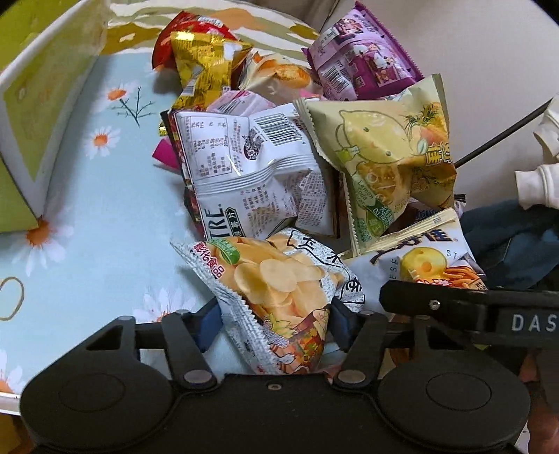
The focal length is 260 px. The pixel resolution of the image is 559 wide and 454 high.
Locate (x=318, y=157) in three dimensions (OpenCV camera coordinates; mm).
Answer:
(26, -52, 152)

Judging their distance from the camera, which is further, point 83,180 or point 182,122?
point 83,180

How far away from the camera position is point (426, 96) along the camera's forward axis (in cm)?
14.1

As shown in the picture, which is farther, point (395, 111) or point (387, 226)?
point (387, 226)

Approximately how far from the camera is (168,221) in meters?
0.186

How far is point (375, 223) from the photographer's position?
6.20 inches

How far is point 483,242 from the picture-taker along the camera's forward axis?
0.356m

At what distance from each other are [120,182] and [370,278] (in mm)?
199

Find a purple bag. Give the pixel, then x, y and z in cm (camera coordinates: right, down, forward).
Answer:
(360, 59), at (7.8, -16.9, 18.7)

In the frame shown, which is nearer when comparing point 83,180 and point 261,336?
point 261,336

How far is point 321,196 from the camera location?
0.535 ft

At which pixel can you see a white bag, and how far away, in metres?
(245, 168), 0.144 metres

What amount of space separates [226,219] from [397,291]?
10.2 centimetres

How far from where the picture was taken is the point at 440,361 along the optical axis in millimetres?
58

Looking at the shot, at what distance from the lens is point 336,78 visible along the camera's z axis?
0.215m

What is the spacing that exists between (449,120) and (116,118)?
916 mm

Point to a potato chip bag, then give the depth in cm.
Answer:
(280, 279), 12.9 cm

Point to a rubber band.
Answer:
(11, 302)

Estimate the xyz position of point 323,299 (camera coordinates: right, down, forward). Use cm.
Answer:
(2.5, 2.9, 13.1)

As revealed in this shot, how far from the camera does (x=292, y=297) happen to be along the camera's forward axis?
4.96 inches

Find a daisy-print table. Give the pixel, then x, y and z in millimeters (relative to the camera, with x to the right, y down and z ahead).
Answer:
(105, 196), at (-134, -37, 172)

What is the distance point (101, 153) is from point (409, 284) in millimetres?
247
